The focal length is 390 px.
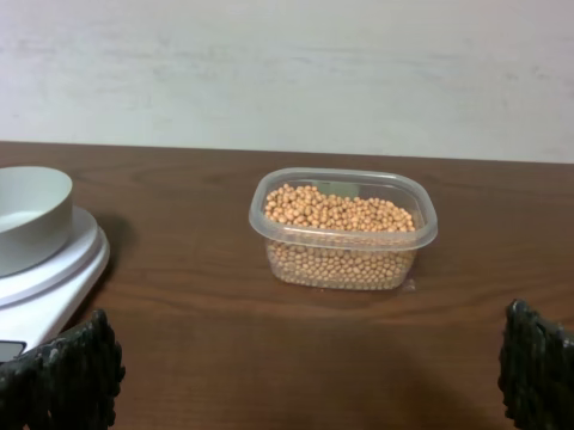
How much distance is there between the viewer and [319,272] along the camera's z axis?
1.098ft

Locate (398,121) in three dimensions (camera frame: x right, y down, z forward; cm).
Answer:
(17.1, -14.3, 58.6)

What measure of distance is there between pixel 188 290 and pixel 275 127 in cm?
33.1

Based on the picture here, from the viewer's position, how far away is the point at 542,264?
387 millimetres

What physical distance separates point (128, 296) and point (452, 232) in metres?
0.345

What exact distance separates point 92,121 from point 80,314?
1.264ft

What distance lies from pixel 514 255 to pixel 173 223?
37.3 cm

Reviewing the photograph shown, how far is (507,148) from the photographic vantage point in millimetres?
600

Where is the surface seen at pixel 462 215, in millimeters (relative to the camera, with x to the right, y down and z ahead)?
(215, 1, 467)

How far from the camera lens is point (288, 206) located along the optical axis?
0.356m

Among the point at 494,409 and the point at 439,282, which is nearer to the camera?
the point at 494,409

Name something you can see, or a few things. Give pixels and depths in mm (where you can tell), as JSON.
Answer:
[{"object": "scale", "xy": [25, 293], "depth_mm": 301}, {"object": "beans", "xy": [336, 215], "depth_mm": 356}, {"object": "clear tub", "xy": [342, 257]}]

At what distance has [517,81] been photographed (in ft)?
1.791

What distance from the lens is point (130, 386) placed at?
10.70 inches

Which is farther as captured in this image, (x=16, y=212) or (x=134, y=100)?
(x=134, y=100)

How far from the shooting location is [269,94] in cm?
57.5

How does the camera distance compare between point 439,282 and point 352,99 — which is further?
point 352,99

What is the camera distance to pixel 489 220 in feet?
1.501
